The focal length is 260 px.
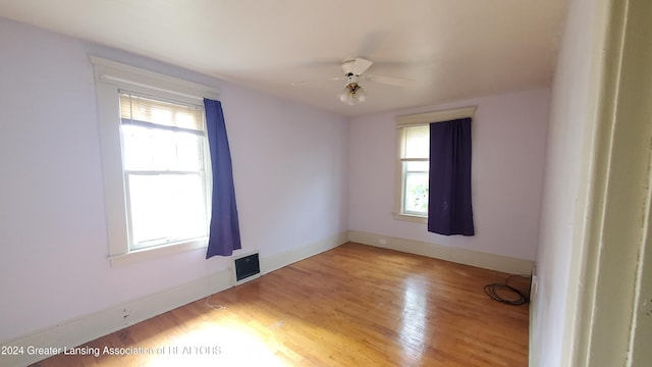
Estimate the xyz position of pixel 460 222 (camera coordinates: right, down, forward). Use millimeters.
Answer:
(1999, 581, 3873)

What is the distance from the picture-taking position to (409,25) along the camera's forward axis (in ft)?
6.13

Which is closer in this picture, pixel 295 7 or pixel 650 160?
pixel 650 160

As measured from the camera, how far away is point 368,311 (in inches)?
104

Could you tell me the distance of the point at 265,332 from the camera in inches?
91.6

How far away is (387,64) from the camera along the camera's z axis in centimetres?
252

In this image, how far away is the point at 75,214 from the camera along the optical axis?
212 centimetres

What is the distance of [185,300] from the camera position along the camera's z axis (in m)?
2.80

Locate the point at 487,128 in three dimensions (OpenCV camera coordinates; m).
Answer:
(2.27, -0.77, 3.68)

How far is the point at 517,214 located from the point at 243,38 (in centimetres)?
387

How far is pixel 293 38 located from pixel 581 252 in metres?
2.16

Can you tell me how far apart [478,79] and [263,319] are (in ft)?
11.2

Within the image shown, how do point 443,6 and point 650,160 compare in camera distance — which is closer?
point 650,160

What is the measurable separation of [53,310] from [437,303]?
11.2 feet

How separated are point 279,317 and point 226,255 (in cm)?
94

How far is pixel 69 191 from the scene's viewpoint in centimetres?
209

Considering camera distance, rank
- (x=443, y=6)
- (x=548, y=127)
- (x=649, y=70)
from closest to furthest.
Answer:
(x=649, y=70)
(x=443, y=6)
(x=548, y=127)

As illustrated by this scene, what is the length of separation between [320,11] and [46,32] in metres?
2.08

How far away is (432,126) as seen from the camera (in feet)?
13.3

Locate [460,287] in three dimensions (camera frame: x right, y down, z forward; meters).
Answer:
(1.63, 1.26, 3.15)

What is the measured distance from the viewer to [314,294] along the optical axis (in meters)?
3.03

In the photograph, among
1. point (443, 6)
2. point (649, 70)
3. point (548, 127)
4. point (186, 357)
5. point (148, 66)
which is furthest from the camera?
point (548, 127)

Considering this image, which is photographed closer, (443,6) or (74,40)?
(443,6)
